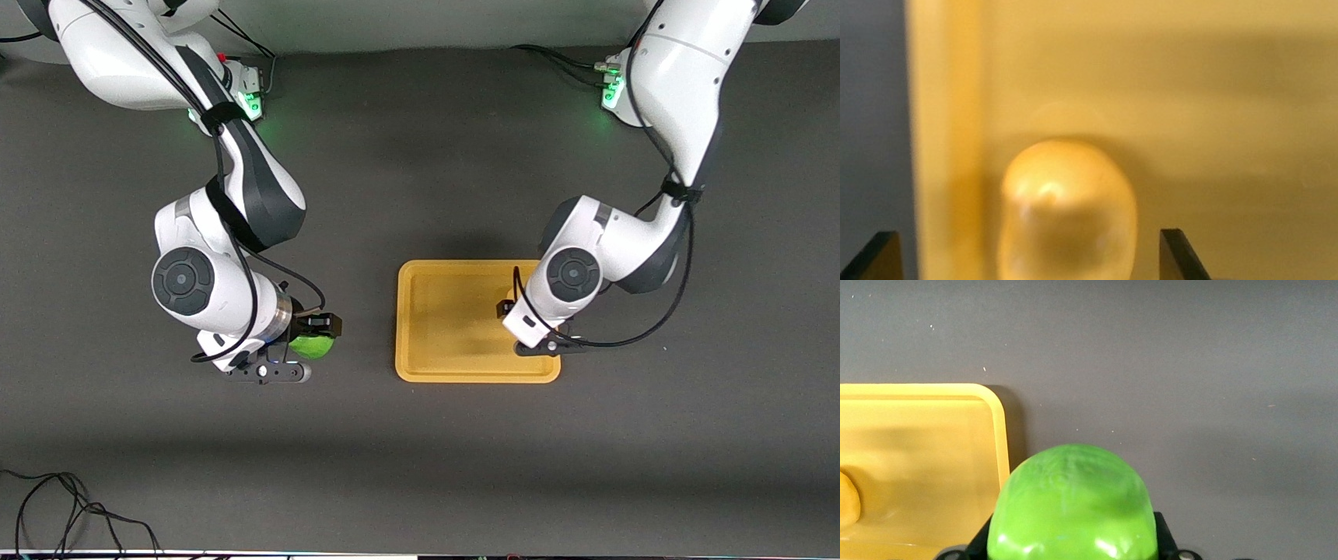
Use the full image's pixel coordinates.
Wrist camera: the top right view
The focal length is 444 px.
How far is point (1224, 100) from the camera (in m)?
0.22
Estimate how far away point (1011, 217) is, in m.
0.19
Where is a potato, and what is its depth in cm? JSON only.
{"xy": [1067, 237], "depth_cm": 18.5}
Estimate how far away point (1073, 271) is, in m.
0.19
